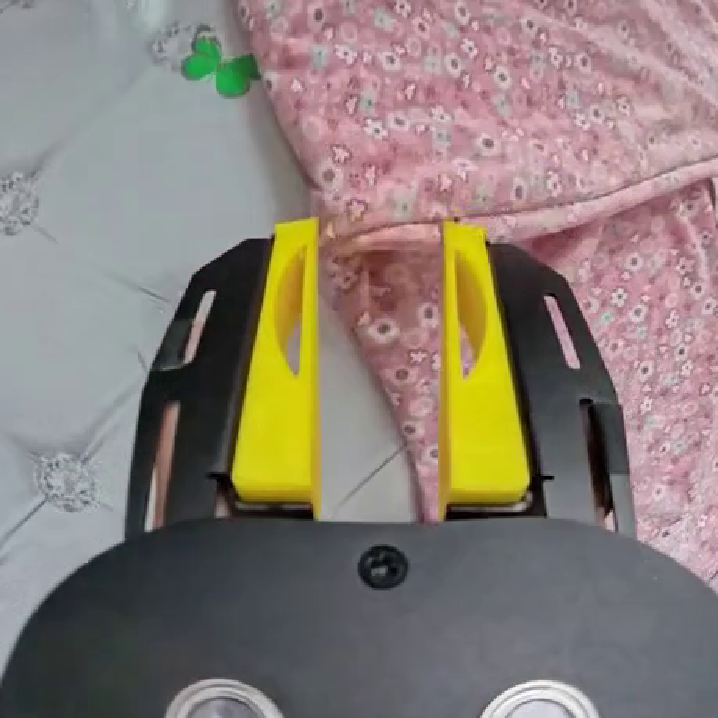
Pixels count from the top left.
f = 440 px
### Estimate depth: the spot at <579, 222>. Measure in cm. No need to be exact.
roughly 19 centimeters

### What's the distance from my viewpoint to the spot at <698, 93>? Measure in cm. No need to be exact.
roughly 20 centimeters

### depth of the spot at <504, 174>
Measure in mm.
roughly 185 millimeters

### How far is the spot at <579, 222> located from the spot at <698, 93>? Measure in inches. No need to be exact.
roughly 6 inches

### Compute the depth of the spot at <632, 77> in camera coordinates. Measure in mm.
roughly 195 millimeters

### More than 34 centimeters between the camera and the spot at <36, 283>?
no

